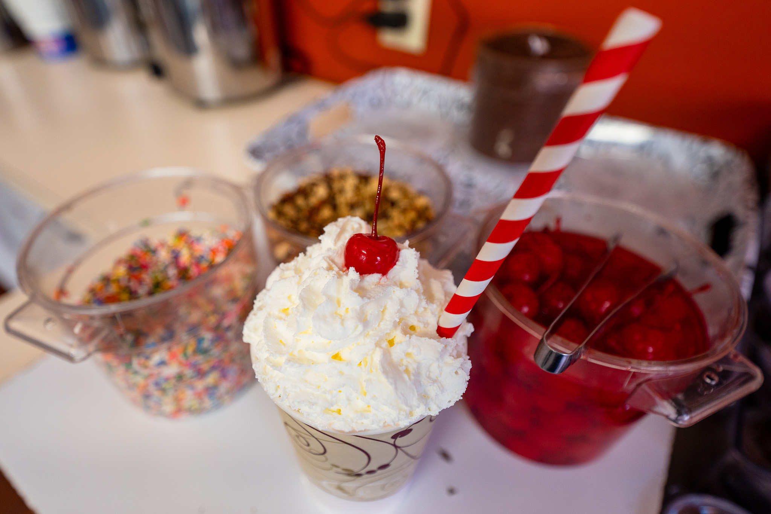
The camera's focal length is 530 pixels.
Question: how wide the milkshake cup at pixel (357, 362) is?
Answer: 0.089 meters.

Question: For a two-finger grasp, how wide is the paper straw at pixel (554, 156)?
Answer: 0.010 meters.

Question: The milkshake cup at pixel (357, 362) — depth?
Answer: 0.221 meters.

